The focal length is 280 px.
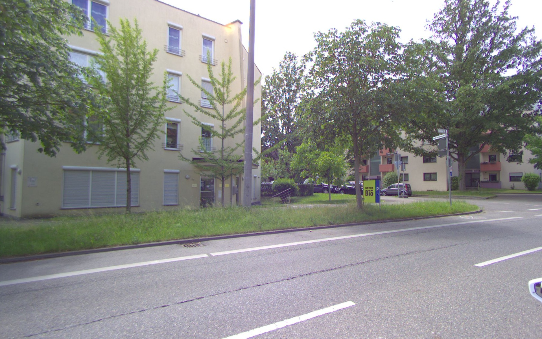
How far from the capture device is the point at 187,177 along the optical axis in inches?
695

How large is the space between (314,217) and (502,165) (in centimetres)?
4441

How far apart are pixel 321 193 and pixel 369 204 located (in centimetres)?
1295

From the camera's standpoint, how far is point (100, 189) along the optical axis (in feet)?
49.1

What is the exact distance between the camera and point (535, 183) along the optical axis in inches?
1595

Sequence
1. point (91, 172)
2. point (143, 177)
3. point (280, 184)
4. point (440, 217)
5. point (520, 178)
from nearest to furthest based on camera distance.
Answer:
point (440, 217) < point (91, 172) < point (143, 177) < point (280, 184) < point (520, 178)

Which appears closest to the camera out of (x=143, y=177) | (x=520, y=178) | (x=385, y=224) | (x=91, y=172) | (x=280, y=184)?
(x=385, y=224)

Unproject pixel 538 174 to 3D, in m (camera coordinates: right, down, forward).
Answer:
(40.23, 0.39, 42.15)

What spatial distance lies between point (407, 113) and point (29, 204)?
683 inches

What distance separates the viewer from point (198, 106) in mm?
18241

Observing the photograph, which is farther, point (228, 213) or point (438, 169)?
point (438, 169)

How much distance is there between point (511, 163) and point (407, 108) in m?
41.6

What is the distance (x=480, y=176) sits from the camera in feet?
141

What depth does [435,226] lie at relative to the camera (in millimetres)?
9352

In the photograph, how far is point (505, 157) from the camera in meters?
40.6

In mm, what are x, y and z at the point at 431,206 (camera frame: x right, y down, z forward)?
(7807, 1667, 13732)

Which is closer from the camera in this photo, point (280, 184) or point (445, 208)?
point (445, 208)

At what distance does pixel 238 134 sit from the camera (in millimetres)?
18795

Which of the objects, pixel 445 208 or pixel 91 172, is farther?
pixel 91 172

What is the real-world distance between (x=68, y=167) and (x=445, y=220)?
17.5 m

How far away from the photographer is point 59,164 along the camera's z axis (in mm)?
13854

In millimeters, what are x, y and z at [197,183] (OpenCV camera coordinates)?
(-4888, 735, 18056)

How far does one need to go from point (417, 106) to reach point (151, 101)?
1298cm
